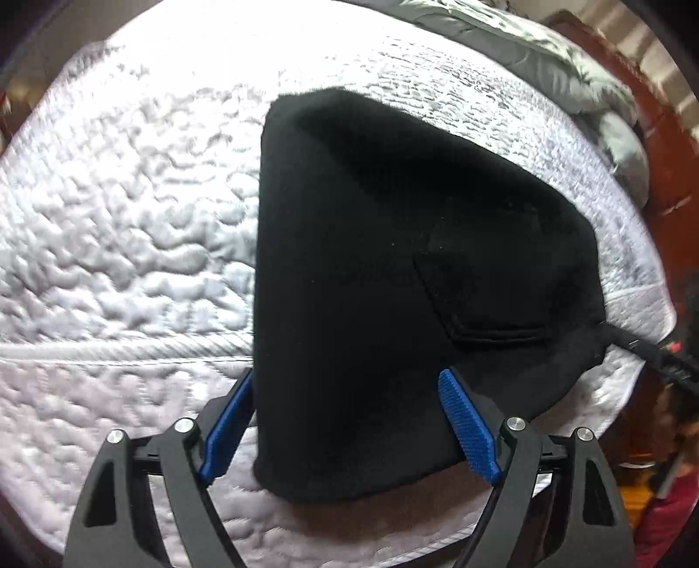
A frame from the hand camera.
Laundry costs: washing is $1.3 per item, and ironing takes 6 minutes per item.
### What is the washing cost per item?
Washing costs $1.3 per item.

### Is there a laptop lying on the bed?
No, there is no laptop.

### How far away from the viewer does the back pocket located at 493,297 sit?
About 14.1 centimeters.

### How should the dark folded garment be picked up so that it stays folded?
Grip all of its layers together at an edge and lift slowly, supporting it from below if possible.

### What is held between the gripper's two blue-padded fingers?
Nothing is clearly held between them; the fingers are spread open.

